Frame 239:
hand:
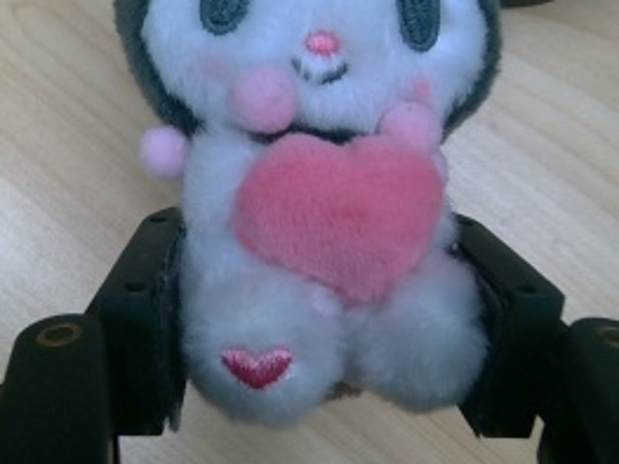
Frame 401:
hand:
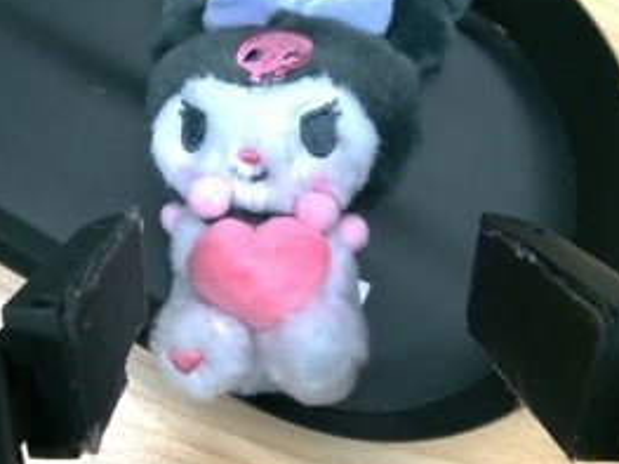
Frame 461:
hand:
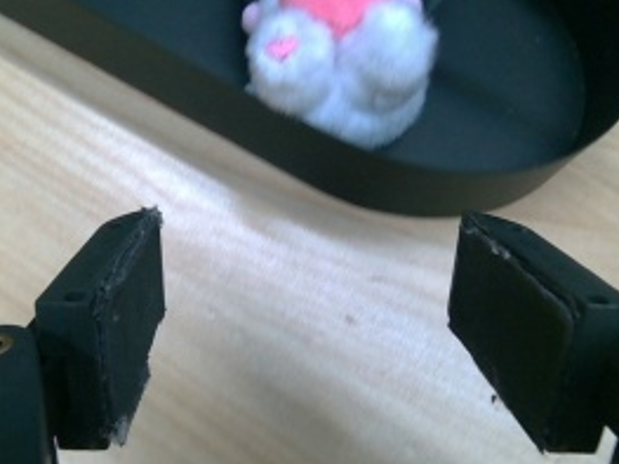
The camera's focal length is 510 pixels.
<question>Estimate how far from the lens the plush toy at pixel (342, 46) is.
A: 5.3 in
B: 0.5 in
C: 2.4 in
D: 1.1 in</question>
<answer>A: 5.3 in</answer>
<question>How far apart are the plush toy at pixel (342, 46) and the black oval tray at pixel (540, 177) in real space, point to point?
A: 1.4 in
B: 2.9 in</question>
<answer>B: 2.9 in</answer>
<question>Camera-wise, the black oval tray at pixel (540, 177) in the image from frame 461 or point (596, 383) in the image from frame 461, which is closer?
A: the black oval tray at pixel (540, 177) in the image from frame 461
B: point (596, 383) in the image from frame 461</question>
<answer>B: point (596, 383) in the image from frame 461</answer>
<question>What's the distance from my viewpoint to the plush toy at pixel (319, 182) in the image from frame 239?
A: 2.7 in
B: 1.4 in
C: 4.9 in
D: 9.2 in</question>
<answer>A: 2.7 in</answer>
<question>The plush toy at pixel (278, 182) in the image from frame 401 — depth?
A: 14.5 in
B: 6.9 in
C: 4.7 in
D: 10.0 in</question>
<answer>C: 4.7 in</answer>
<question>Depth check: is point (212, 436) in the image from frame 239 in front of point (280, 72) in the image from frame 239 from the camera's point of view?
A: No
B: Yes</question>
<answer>A: No</answer>
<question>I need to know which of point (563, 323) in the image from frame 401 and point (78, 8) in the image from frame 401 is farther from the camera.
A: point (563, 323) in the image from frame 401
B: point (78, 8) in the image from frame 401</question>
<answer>B: point (78, 8) in the image from frame 401</answer>
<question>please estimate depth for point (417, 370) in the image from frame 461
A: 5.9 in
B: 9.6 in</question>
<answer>A: 5.9 in</answer>
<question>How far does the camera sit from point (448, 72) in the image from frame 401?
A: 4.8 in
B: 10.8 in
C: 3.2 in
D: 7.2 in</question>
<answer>D: 7.2 in</answer>
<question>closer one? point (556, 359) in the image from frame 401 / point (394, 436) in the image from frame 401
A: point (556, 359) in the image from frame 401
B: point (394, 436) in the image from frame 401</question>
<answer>A: point (556, 359) in the image from frame 401</answer>
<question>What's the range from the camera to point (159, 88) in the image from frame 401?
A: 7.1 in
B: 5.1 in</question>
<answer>B: 5.1 in</answer>
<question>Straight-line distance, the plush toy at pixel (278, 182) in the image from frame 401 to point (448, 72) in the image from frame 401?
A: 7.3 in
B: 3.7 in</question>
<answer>B: 3.7 in</answer>
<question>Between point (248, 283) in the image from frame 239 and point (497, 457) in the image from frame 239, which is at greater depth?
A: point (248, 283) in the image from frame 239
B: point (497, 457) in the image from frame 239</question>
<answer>B: point (497, 457) in the image from frame 239</answer>
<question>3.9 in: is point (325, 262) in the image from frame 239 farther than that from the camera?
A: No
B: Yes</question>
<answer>A: No</answer>
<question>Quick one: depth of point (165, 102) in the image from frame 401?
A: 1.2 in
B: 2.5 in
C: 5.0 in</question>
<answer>C: 5.0 in</answer>
